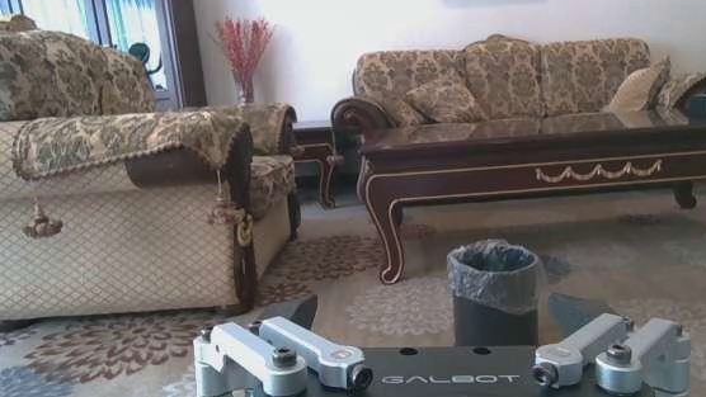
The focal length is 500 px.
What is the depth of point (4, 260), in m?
1.521
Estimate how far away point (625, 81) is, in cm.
329.3
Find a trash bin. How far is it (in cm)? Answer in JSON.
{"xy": [495, 274], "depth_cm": 116.3}
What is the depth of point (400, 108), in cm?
301.5
